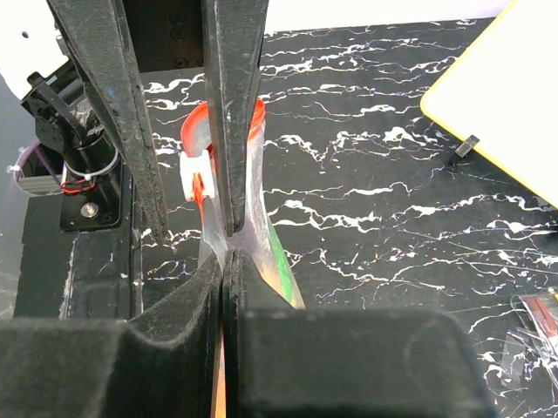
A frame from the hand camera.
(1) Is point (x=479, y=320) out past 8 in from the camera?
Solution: Yep
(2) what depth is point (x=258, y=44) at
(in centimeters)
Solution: It's about 11.1 cm away.
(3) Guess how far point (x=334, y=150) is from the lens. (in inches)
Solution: I'd estimate 20.4 in.
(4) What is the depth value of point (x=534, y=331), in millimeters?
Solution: The depth is 402 mm.
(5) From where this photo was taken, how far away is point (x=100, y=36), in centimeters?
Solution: Point (x=100, y=36) sits about 9.8 cm away.
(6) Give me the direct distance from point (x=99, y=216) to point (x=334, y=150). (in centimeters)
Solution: roughly 31.1 cm
